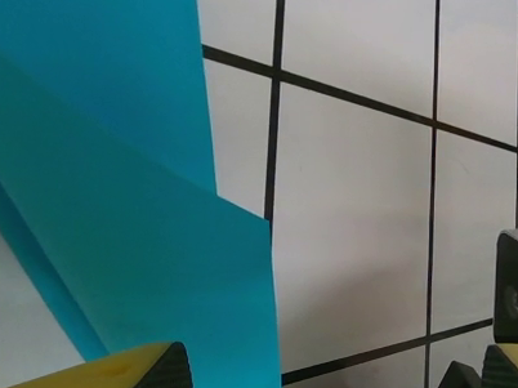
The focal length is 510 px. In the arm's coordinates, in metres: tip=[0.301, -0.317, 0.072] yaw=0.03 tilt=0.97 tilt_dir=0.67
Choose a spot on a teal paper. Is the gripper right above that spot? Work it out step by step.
Teal paper: pixel (63, 81)
Where the gripper would land: (188, 327)
Gap right in the image ≈ -0.026 m
Gap up in the image ≈ 0.058 m
Image right, in the arm's axes = (cos(yaw), sin(yaw)) = (cos(0.03), sin(0.03)) = (1.000, 0.030)
Image up, in the arm's axes = (-sin(yaw), cos(yaw)) = (-0.030, 1.000)
Move = gap right × image right + gap up × image up = -0.026 × (1.000, 0.030) + 0.058 × (-0.030, 1.000) = (-0.028, 0.057) m
New position = tip + move = (0.301, -0.317) + (-0.028, 0.057) = (0.273, -0.260) m
Distance to move = √((-0.028)² + 0.057²) = 0.064 m
Lined up (within 0.02 m)? 0.064 ≥ 0.02, so no
